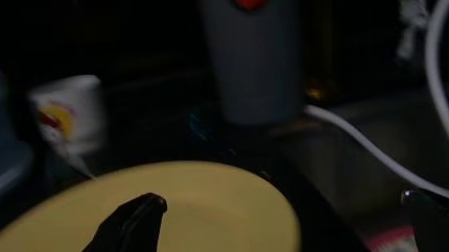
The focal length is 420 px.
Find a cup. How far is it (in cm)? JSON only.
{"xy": [68, 103], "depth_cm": 47.5}
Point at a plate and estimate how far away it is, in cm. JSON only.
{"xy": [228, 249], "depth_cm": 27.9}
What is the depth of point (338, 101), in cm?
56.9
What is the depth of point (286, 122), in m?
0.526
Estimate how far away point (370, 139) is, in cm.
55.8
